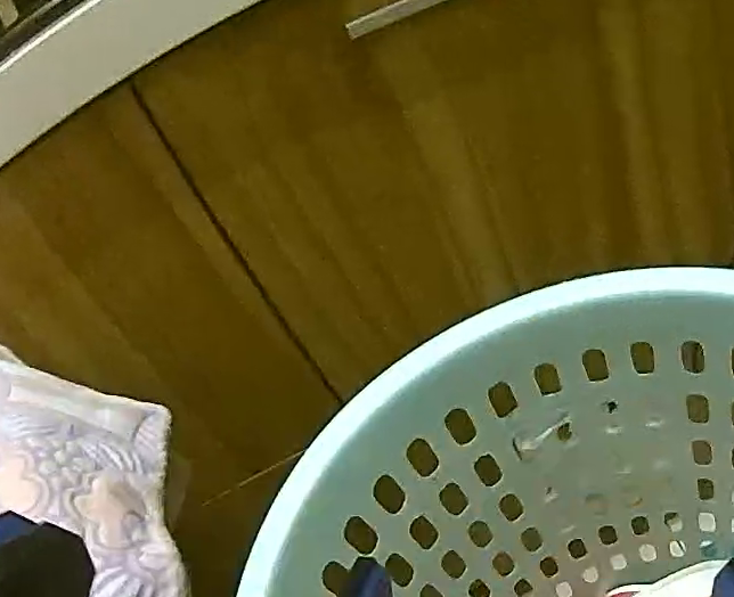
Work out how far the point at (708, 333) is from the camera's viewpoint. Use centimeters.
24.6 cm
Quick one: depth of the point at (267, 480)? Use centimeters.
59.9 cm
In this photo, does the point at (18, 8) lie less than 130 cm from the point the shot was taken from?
yes
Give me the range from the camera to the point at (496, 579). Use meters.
0.325 m
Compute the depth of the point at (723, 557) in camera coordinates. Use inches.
13.0 in
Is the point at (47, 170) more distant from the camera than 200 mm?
yes
